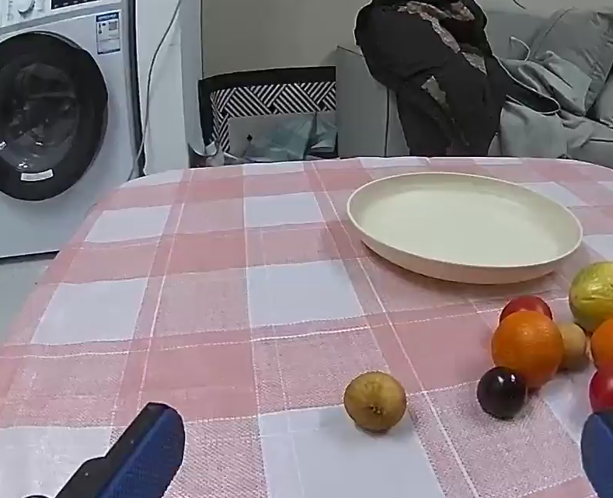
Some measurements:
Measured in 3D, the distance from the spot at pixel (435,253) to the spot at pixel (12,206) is one hundred thirty-two centimetres.
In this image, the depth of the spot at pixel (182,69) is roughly one hundred nineteen centimetres.
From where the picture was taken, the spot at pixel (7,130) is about one hundred thirteen centimetres away.
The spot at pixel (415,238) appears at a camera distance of thirty-nine centimetres.
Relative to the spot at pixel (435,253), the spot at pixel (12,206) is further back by eighty-six centimetres.
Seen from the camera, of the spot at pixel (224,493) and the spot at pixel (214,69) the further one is the spot at pixel (214,69).
